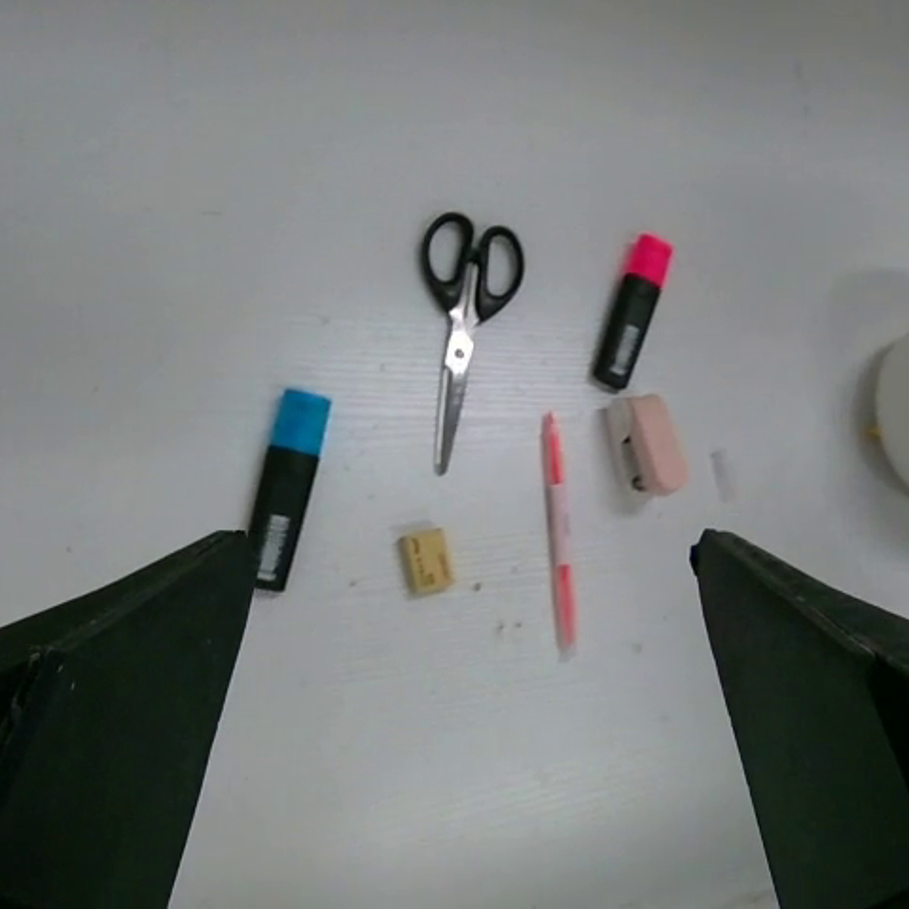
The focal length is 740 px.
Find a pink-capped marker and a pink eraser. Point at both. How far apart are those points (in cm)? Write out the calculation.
Pink-capped marker: pixel (555, 464), depth ≈ 44.8 cm
Pink eraser: pixel (659, 459), depth ≈ 43.3 cm
Offset in the image plane ≈ 6.0 cm
Depth offset = 44.8 - 43.3 = 1.5 cm
Straight-line distance = √(offset in the image plane² + depth offset²) = √(6.0² + 1.5²) = 6.2 cm
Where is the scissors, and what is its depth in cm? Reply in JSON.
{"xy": [466, 294], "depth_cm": 44.3}
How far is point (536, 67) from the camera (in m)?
0.493
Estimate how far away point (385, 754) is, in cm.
39.0
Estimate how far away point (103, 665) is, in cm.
9.5
